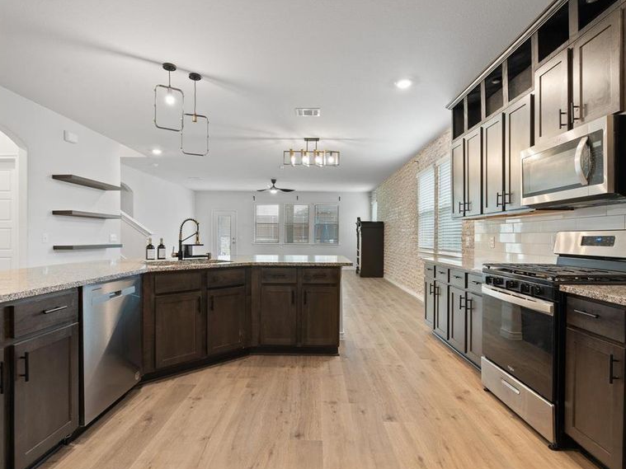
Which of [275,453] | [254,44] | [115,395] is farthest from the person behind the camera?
[254,44]

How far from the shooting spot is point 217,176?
8.76 m

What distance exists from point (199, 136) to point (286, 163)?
1.65 m

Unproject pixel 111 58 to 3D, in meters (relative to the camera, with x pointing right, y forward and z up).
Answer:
(-1.74, 2.91, 1.52)

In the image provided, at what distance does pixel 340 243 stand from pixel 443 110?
7837 mm

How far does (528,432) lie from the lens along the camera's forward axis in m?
2.07

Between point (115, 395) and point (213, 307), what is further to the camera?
point (213, 307)

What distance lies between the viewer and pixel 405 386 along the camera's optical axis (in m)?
2.71

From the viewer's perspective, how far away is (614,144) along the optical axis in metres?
1.84

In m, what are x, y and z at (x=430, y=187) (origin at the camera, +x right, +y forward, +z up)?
(2.03, 5.81, 0.81)

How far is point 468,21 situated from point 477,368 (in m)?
2.73

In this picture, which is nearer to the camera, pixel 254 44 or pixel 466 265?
pixel 254 44

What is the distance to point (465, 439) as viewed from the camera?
6.53ft

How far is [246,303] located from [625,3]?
11.0 feet

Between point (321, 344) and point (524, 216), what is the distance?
7.51 ft

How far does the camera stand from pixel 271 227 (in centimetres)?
1171

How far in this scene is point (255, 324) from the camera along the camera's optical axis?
335 centimetres

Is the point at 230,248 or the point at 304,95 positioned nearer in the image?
the point at 304,95

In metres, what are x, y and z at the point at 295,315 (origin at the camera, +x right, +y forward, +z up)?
(-0.17, 3.35, -0.81)

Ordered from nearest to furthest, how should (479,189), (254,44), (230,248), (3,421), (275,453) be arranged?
(3,421) < (275,453) < (254,44) < (479,189) < (230,248)

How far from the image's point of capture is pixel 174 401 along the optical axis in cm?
242

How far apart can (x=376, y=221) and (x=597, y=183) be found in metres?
8.37

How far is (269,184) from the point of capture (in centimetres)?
1005
